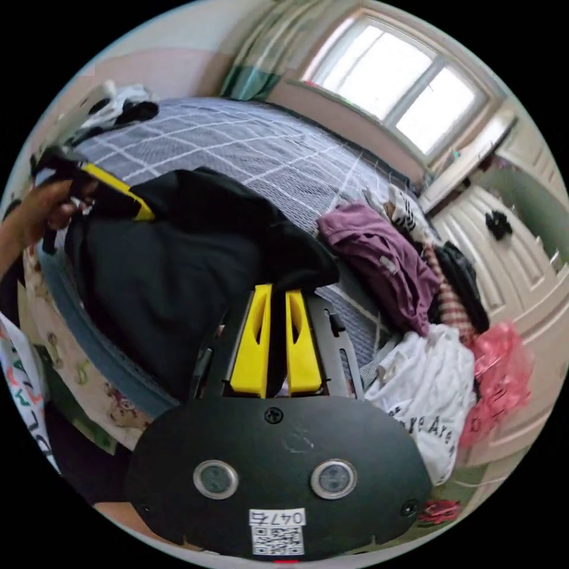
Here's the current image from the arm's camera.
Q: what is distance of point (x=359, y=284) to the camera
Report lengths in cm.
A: 31.1 centimetres
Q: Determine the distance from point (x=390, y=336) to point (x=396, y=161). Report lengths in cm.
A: 194.2 centimetres
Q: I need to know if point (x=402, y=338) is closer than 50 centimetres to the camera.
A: yes
